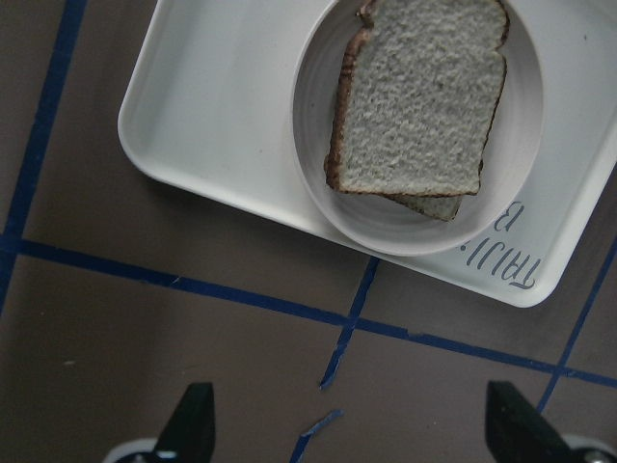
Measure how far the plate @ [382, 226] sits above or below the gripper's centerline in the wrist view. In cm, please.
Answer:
up: 4.2
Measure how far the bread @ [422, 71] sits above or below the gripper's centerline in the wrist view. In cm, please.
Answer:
up: 14.2
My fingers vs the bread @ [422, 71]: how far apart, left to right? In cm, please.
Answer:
right: 5.5
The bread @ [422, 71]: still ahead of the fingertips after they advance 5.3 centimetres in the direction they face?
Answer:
yes
